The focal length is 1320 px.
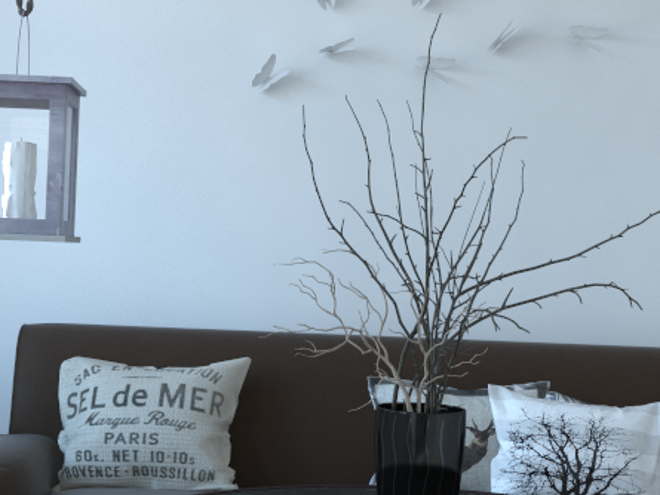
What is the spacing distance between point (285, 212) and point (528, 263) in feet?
2.39

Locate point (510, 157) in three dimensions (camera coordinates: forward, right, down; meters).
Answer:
(3.88, 0.53, -0.26)

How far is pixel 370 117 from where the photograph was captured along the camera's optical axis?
3879 millimetres

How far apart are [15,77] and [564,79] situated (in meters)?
1.90

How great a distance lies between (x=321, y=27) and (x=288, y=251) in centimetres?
67

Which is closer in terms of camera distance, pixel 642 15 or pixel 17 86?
pixel 17 86

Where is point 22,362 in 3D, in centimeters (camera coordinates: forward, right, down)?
(364, -85, 32)

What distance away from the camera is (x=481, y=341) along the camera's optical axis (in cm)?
370

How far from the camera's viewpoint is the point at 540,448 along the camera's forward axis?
330 cm

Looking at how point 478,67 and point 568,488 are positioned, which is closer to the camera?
point 568,488

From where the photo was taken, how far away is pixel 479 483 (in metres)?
3.37

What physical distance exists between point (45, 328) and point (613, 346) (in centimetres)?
159

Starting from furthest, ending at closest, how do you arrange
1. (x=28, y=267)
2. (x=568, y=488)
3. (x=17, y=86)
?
(x=28, y=267) > (x=568, y=488) > (x=17, y=86)

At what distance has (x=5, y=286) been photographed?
387 centimetres

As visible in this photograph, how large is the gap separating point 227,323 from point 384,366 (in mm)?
526

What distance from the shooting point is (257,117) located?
388 cm

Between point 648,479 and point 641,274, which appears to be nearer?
point 648,479

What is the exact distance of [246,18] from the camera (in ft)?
12.7

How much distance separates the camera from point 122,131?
153 inches

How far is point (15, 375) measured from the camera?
11.9 feet

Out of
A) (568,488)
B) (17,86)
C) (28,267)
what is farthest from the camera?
(28,267)

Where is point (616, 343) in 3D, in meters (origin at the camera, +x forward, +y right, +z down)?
(3.88, 0.84, 0.28)

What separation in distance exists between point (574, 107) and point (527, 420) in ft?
3.38
